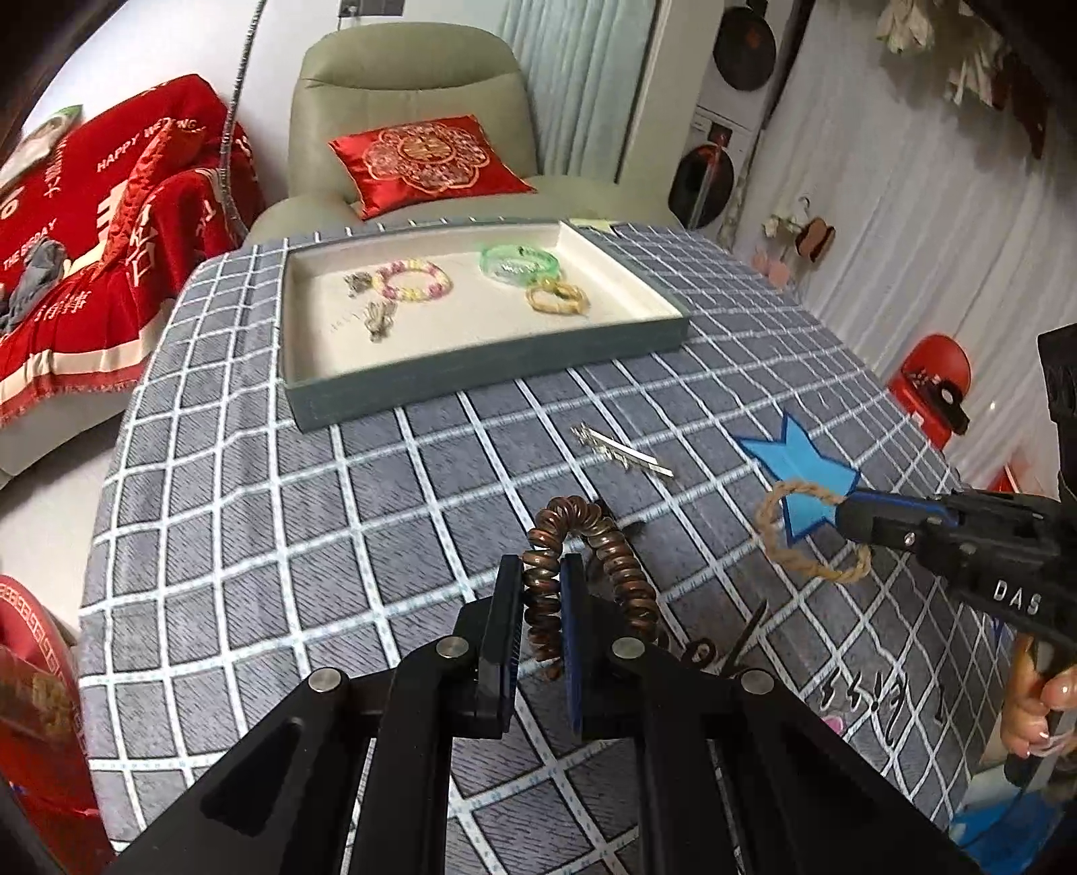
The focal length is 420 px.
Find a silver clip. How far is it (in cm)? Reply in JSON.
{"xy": [607, 447], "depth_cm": 23.4}
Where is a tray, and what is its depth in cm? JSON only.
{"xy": [330, 375], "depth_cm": 18.9}
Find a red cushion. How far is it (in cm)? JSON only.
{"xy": [417, 162], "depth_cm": 74.2}
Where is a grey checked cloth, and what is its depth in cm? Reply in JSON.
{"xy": [256, 554], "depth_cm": 15.7}
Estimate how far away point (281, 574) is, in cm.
15.5
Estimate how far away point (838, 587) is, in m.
0.197
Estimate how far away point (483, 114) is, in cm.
93.6
